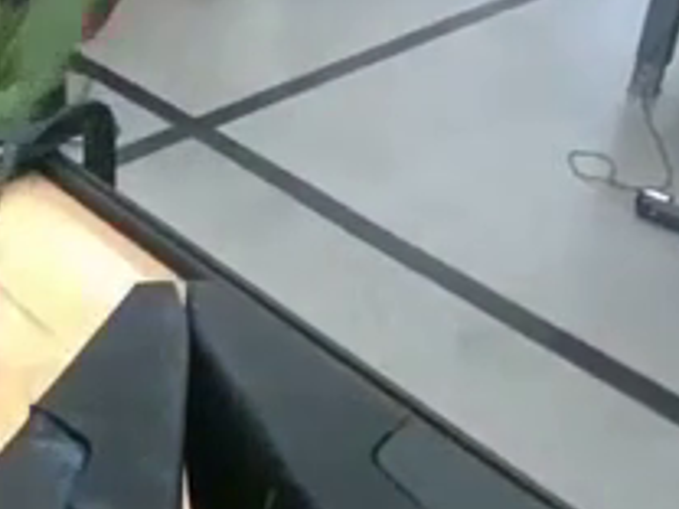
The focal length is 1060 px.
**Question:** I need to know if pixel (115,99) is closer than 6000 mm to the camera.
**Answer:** Yes.

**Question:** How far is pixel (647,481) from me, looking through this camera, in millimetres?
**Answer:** 1924 mm.

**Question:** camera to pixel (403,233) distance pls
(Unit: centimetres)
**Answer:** 242.7 cm.

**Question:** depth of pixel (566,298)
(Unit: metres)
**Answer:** 2.300 m.

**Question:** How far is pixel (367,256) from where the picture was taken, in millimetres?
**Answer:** 2342 mm.

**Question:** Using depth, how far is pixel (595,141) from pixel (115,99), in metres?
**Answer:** 1.231 m.

